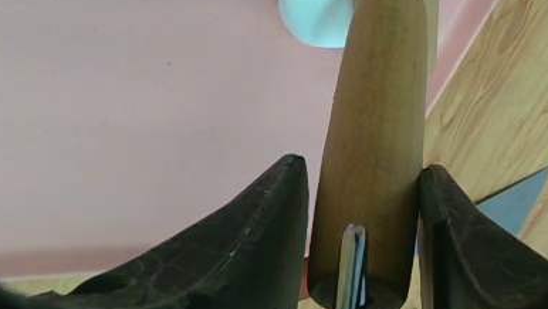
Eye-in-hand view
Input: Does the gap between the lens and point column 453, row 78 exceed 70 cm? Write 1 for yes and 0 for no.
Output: 0
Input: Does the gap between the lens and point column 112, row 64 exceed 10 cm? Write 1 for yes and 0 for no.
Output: 1
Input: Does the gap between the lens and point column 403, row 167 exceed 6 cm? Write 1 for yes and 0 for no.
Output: 1
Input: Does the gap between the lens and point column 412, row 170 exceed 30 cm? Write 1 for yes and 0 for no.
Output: 0
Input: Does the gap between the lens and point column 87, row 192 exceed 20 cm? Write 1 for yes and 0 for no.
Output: 1
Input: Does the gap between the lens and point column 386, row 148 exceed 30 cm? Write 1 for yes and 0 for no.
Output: 0
